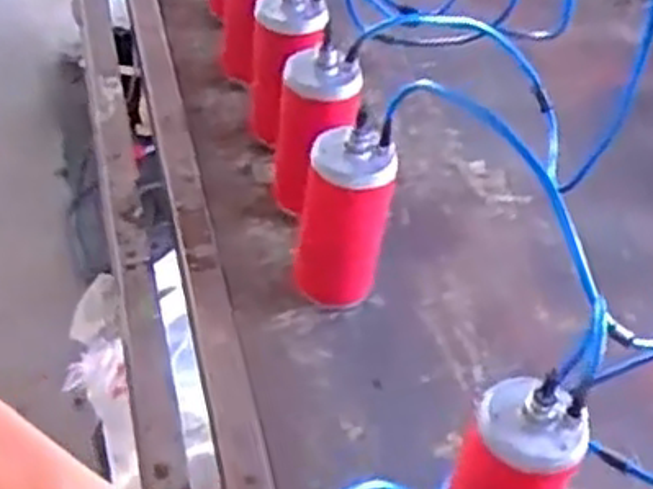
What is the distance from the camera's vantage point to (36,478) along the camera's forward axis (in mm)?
446

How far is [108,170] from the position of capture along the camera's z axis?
3.593 ft

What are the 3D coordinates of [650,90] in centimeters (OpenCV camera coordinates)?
(43.0, -20.4, 132.3)

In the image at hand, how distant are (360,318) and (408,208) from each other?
169mm

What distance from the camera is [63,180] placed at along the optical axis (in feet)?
7.12

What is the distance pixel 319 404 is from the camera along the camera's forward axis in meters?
0.90

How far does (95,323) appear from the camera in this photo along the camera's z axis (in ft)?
5.31

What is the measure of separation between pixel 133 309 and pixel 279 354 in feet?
0.51

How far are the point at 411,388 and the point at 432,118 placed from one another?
0.41 metres

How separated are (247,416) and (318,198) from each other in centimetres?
20.3

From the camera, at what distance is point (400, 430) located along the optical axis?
883mm

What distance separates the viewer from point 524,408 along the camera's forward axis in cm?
68.3

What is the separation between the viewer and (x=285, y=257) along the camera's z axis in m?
1.01

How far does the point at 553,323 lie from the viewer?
3.209ft

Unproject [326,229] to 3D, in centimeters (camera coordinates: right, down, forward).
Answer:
(0.0, -1.4, 90.8)

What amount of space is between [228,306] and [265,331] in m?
0.06

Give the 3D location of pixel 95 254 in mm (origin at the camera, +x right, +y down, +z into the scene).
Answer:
(-505, 21, 2219)
